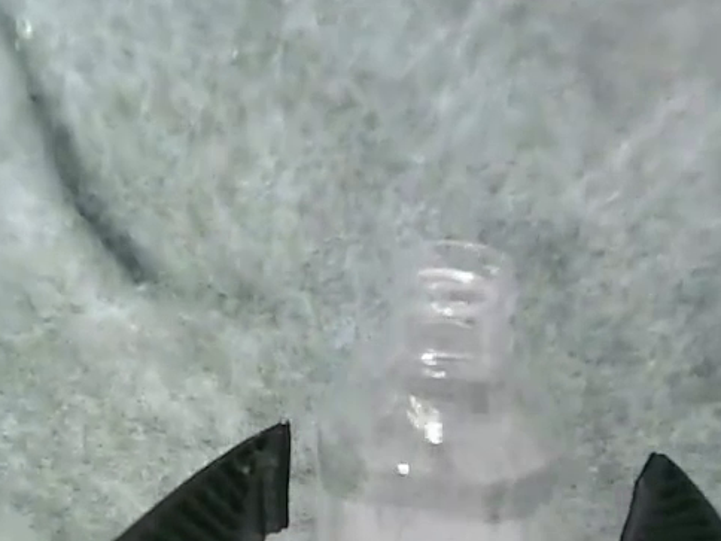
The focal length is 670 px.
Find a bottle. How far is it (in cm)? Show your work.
Position in the image: (388, 426)
Edge pixels: (319, 470), (550, 470)
Apparent size = 550 - 319 = 231 px
Actual size: about 4.8 cm
Distance from the camera = focal length * actual size / apparent size = 670 * 4.8 / 231 = 13.9 cm
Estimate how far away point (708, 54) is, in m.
0.100
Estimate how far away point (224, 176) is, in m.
0.117
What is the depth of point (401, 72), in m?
0.106
